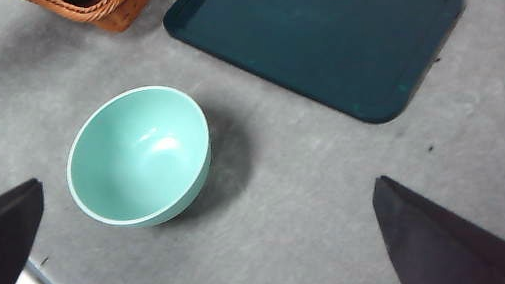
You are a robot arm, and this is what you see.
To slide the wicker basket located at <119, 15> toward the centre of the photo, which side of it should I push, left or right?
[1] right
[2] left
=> [2] left
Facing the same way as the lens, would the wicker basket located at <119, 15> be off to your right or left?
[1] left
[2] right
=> [1] left
